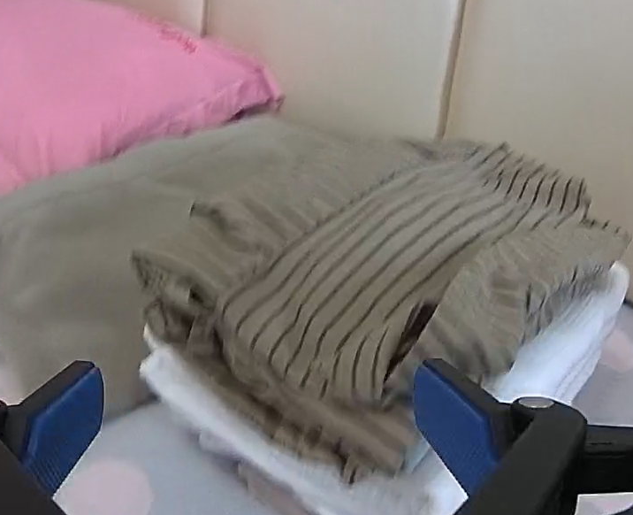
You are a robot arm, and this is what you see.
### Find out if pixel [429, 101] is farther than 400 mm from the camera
yes

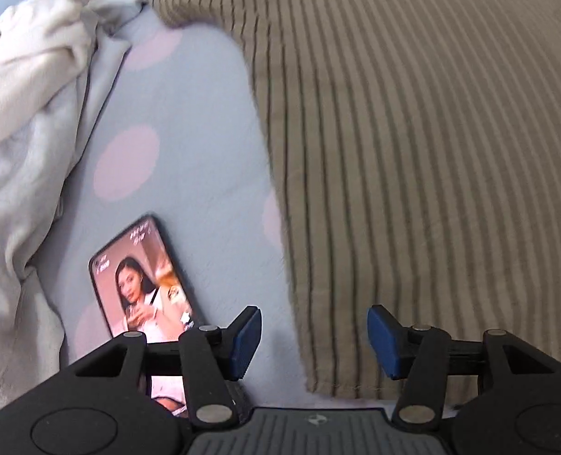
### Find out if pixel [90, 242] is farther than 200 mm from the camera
yes

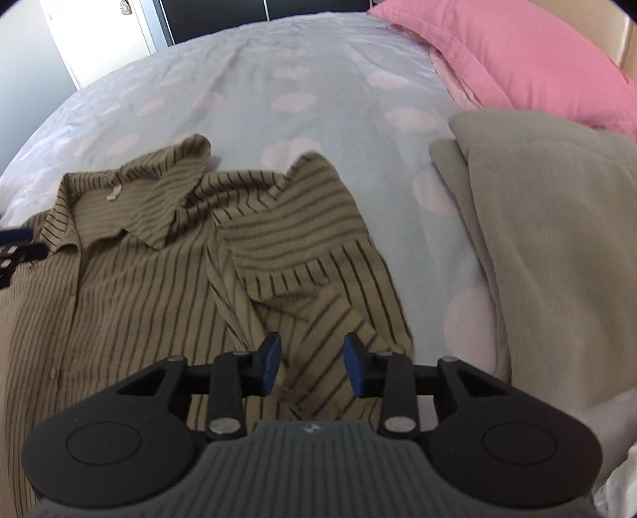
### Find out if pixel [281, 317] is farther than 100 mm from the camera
yes

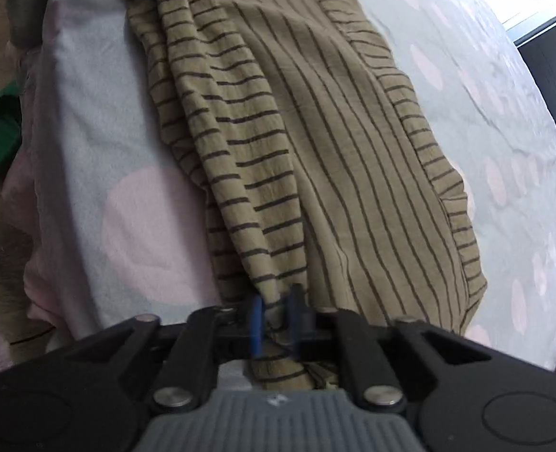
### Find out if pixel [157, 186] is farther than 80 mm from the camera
yes

